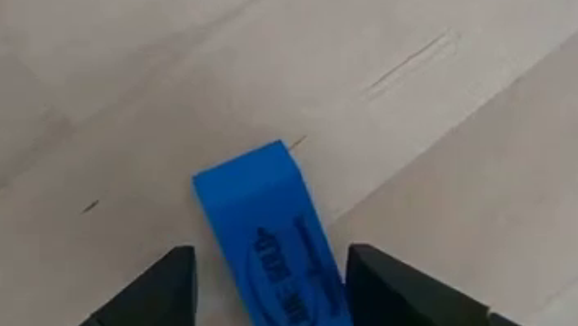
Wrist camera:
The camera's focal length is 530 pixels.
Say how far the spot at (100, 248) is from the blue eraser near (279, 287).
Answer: around 36 millimeters
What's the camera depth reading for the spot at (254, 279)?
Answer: around 102 millimeters
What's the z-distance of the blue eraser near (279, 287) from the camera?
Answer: around 103 millimeters
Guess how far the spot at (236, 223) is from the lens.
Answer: around 101 millimeters
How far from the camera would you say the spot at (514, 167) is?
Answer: around 123 millimeters
